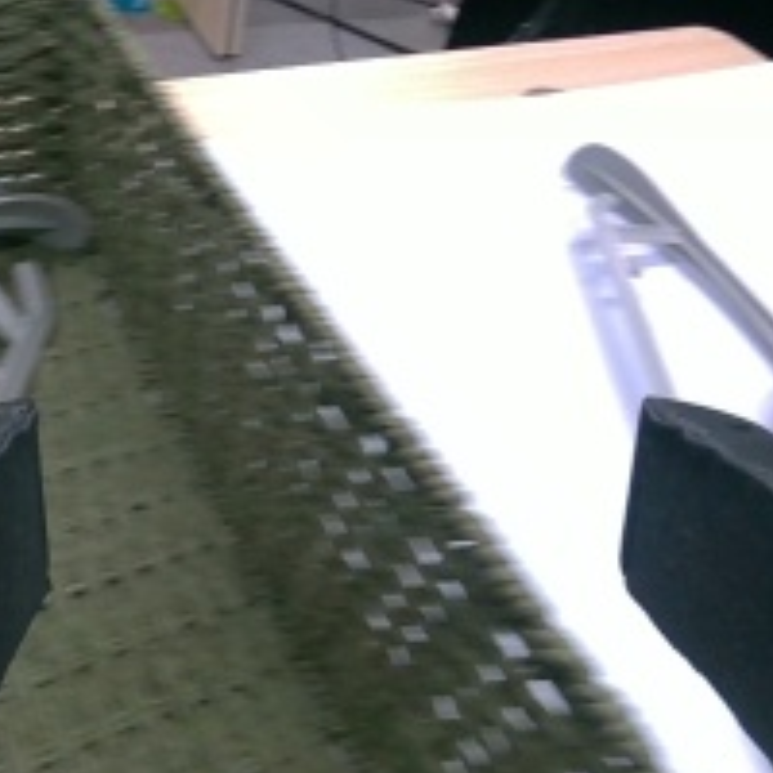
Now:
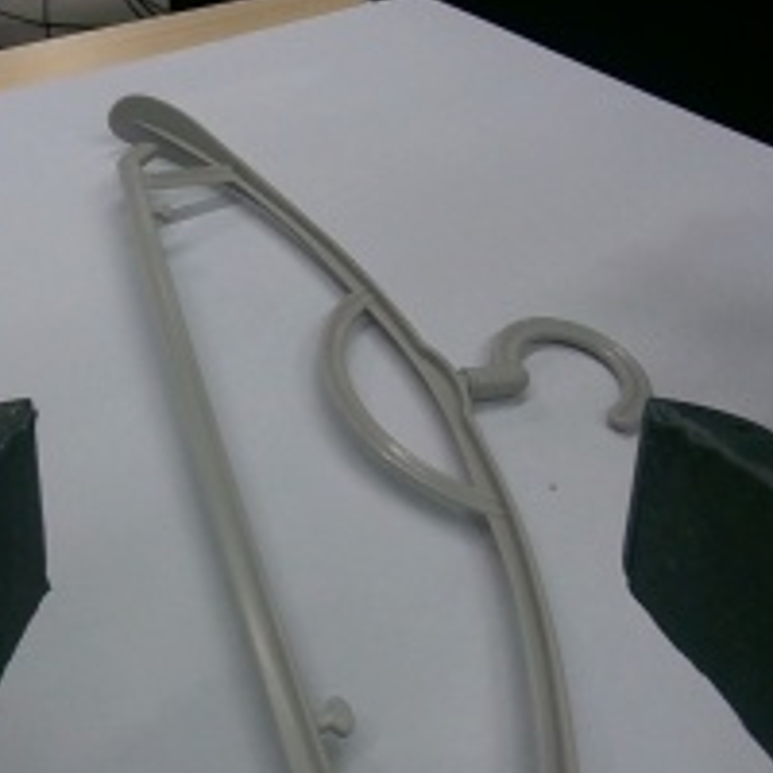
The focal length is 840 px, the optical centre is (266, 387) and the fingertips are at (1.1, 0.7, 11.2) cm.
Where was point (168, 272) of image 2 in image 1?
[649, 332]
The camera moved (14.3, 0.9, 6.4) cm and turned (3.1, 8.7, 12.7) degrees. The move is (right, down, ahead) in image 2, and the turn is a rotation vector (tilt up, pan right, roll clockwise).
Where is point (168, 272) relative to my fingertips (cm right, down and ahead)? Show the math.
Match in image 1: (649, 332)
Lens distortion: small
With the camera's turn undone = (649, 332) rotated by (-3.1, -8.7, -12.7) degrees = (489, 314)
Parallax in x = 489 - 168 = 321 px
Pixels from centre = 489 - 266 = 223 px
Depth = (focal length * move right - pixels from centre * move ahead) / parallax = (840 * 14.3 - 223 * 6.4) / 321 = (12012 - 1427.2) / 321 = 10584.8 / 321 = 33.0 cm
Right of the camera = (x - centre x) * depth / focal length = (168 - 266) * 33.0 / 840 = -3.9 cm
Down from the camera = (y - centre y) * depth / focal length = (272 - 387) * 33.0 / 840 = -4.5 cm
From the fingertips = (right, down, depth) - fingertips = (-3.9, -4.5, 33.0) - (1.1, 0.7, 11.2) = (-5.0, -5.2, 21.8) cm
Is that point where the fingertips would close? no
